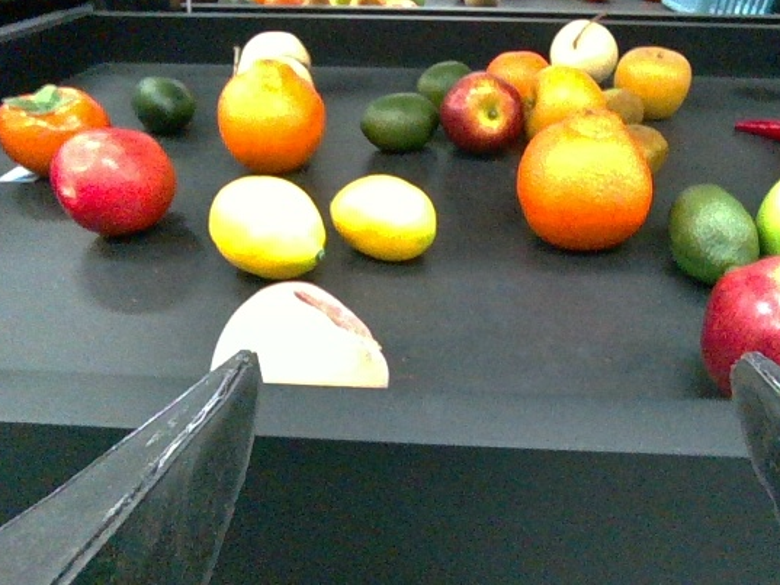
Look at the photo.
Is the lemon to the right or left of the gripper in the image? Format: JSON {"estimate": "left"}
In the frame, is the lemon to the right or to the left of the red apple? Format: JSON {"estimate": "right"}
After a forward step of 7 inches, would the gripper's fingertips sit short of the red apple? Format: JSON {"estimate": true}
